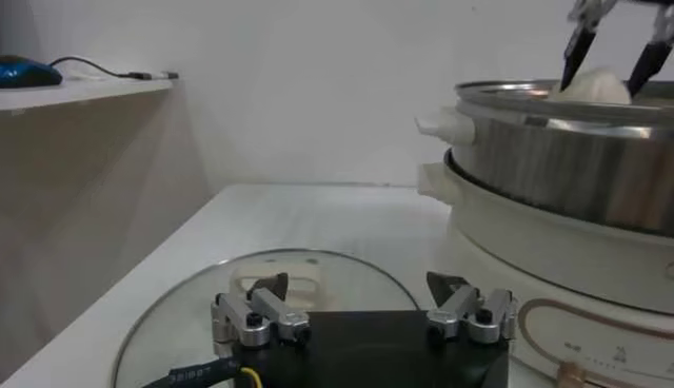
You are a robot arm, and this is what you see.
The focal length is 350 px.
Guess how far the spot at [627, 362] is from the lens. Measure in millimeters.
About 236 millimeters
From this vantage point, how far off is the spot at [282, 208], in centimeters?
About 61.3 centimeters
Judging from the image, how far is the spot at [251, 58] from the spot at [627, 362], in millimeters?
About 660 millimeters
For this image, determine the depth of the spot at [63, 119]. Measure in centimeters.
About 71.2 centimeters
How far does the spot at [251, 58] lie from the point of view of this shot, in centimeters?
About 64.2 centimeters
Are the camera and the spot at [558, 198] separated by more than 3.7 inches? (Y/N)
Y
